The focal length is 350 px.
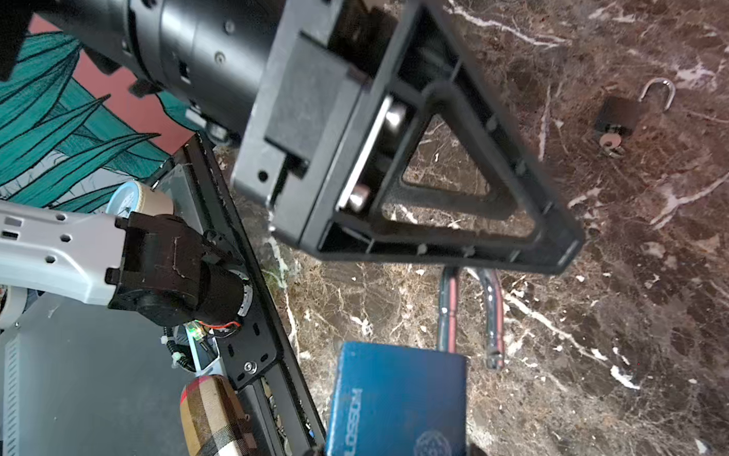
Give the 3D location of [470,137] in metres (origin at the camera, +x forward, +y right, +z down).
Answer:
(0.093, 0.029, -0.022)

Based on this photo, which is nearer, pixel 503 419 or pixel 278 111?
pixel 278 111

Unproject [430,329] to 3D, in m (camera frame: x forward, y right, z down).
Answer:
(0.324, 0.064, 0.094)

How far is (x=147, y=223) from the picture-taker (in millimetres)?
332

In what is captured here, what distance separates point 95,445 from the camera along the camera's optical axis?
45.8 centimetres

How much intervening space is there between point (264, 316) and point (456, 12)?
42.9 cm

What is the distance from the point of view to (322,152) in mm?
90

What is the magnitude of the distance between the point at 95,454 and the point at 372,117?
1.942 ft

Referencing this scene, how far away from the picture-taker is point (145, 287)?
1.011ft

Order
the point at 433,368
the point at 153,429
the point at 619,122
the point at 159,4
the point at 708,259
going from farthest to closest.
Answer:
the point at 153,429
the point at 619,122
the point at 708,259
the point at 159,4
the point at 433,368

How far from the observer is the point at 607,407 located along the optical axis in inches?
9.46

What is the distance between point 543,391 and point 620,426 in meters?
0.056

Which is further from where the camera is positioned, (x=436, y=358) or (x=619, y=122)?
(x=619, y=122)

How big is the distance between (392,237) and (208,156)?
1.837ft

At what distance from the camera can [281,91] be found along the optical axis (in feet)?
0.320

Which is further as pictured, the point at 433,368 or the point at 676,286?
the point at 676,286

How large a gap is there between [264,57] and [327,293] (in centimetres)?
29.9

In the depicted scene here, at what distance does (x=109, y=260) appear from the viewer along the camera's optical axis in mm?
303

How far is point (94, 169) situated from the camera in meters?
0.596

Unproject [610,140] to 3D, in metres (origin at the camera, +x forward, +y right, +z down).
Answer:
(0.312, 0.227, -0.074)

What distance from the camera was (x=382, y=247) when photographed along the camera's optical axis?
100 millimetres

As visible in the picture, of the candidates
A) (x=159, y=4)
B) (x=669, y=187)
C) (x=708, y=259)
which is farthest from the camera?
(x=669, y=187)

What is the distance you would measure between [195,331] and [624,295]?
18.40 inches
